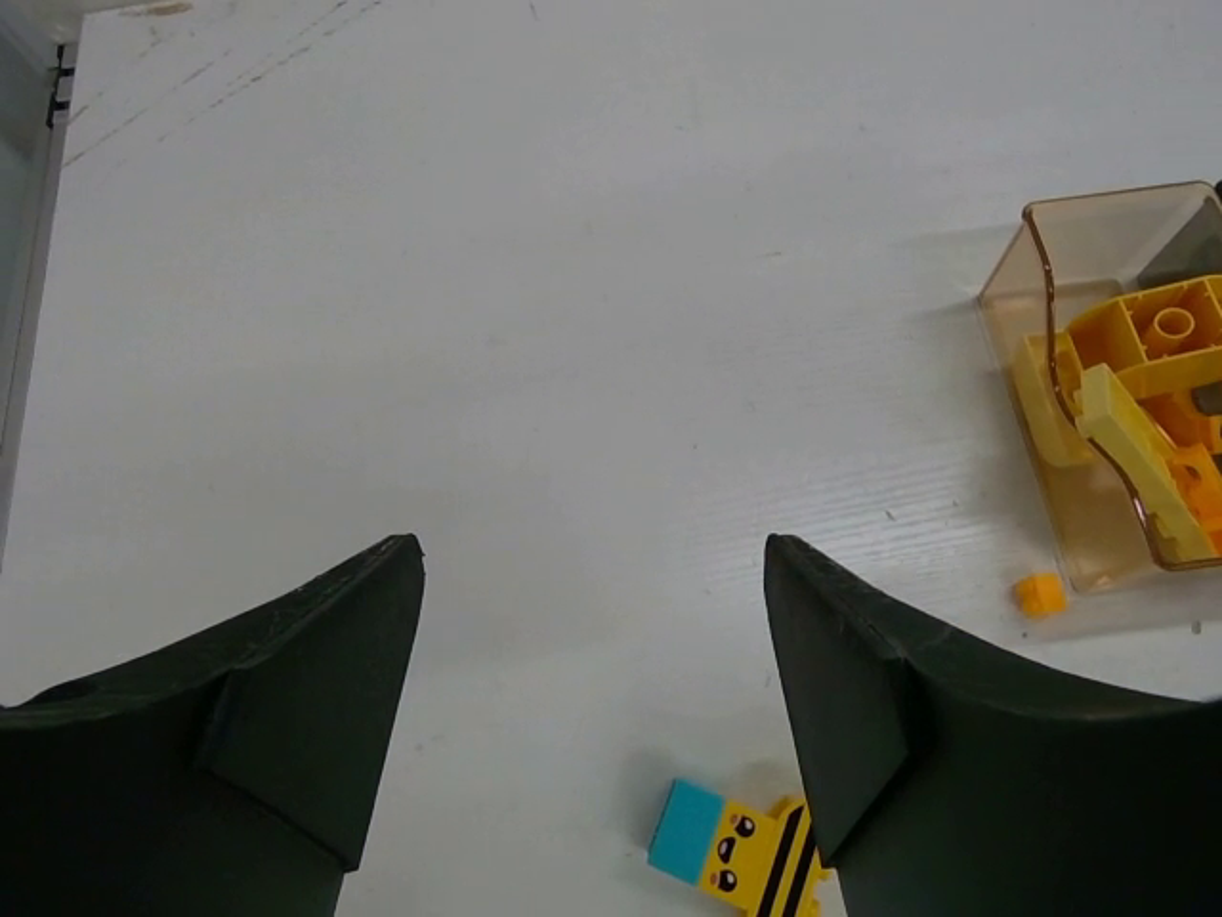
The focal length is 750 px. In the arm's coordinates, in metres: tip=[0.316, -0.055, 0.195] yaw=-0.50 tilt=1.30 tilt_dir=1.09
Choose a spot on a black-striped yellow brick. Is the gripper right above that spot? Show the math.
Black-striped yellow brick: at (766, 862)
Going straight down, the gripper lands at: (632, 679)
Gap right in the image ≈ 0.049 m
Gap up in the image ≈ -0.068 m
Image right, in the arm's axes = (cos(yaw), sin(yaw)) = (cos(-0.50), sin(-0.50)) = (0.878, -0.479)
Image up, in the arm's axes = (-sin(yaw), cos(yaw)) = (0.479, 0.878)
Move = gap right × image right + gap up × image up = 0.049 × (0.878, -0.479) + (-0.068) × (0.479, 0.878) = (0.010, -0.083) m
New position = tip + move = (0.316, -0.055) + (0.010, -0.083) = (0.326, -0.138) m
Length of the move = √(0.010² + (-0.083)²) = 0.084 m
Lined up (within 0.02 m)? 0.084 ≥ 0.02, so no
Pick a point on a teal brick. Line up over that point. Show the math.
Teal brick: at (680, 826)
Going straight down, the gripper lands at: (632, 679)
Gap right in the image ≈ 0.018 m
Gap up in the image ≈ -0.056 m
Image right, in the arm's axes = (cos(yaw), sin(yaw)) = (cos(-0.50), sin(-0.50)) = (0.878, -0.479)
Image up, in the arm's axes = (-sin(yaw), cos(yaw)) = (0.479, 0.878)
Move = gap right × image right + gap up × image up = 0.018 × (0.878, -0.479) + (-0.056) × (0.479, 0.878) = (-0.011, -0.058) m
New position = tip + move = (0.316, -0.055) + (-0.011, -0.058) = (0.305, -0.113) m
Length of the move = √((-0.011)² + (-0.058)²) = 0.059 m
Lined up already (within 0.02 m)? 0.059 ≥ 0.02, so no
